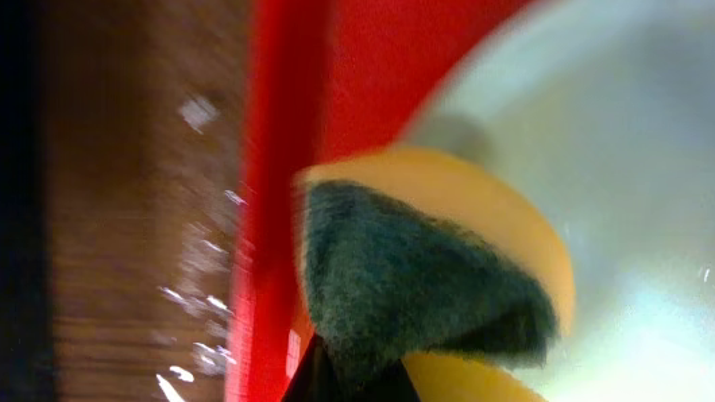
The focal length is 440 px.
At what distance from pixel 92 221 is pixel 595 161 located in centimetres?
14.0

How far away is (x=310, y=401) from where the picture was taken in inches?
2.55

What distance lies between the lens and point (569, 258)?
0.341 ft

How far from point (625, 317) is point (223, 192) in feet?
0.355

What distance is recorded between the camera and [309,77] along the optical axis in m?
0.107

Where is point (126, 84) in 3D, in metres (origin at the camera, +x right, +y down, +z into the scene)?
(-0.065, -0.033, 0.121)

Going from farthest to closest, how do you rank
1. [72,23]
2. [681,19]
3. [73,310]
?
[73,310] > [72,23] > [681,19]

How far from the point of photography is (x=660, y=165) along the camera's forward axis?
9.8cm

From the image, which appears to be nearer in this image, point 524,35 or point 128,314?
point 524,35

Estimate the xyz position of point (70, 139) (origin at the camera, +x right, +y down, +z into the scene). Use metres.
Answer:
(-0.085, -0.018, 0.127)

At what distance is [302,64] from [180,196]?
0.053 m

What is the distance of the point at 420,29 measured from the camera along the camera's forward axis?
0.103 metres

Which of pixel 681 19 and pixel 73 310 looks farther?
pixel 73 310

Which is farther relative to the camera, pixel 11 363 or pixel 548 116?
pixel 11 363

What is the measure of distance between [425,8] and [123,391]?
14.9 centimetres

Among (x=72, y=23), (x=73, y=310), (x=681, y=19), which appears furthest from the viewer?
(x=73, y=310)

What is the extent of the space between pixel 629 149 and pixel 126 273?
0.463 feet

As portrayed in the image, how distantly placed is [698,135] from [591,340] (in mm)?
53

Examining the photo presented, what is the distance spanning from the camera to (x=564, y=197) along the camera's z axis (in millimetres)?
102

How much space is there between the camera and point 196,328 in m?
0.134

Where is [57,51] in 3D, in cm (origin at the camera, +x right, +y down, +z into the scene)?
(-8.5, -4.2, 12.2)

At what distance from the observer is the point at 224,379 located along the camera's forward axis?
0.136 meters

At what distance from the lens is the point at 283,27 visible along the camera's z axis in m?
0.101
